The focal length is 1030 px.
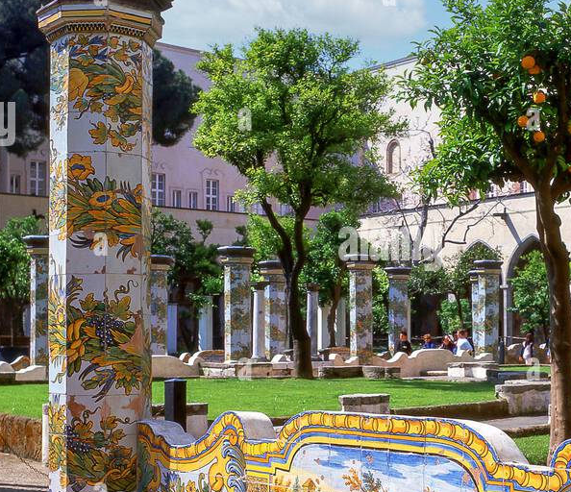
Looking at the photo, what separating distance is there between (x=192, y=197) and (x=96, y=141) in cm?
4093

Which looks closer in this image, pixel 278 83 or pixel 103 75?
pixel 103 75

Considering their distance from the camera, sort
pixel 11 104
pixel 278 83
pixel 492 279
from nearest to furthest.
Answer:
pixel 278 83 < pixel 492 279 < pixel 11 104

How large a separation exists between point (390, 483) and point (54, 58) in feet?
11.0

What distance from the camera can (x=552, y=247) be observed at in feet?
27.3

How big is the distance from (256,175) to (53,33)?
15244 millimetres

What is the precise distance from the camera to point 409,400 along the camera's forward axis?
14.7 meters

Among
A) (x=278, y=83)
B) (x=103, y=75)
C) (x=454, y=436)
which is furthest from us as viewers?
(x=278, y=83)

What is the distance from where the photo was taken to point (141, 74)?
6025 mm

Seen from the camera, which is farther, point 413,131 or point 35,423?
point 413,131

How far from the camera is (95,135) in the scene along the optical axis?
583 cm

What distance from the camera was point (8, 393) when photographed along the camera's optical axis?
61.1 ft

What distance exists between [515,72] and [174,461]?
168 inches

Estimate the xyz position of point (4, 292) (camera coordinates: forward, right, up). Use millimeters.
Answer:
(32078, -8458, -1436)

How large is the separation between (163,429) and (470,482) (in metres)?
2.45

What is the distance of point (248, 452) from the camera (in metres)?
4.88

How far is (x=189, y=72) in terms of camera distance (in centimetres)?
4606

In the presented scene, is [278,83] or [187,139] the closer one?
[278,83]

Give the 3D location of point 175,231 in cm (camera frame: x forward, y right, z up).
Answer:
(3832, -399, 53)

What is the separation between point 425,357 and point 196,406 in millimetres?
12999

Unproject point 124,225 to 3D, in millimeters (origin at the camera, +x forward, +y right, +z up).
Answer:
(5822, -885, 112)

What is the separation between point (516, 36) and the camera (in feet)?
26.2

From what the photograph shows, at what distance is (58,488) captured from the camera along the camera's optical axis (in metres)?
5.82
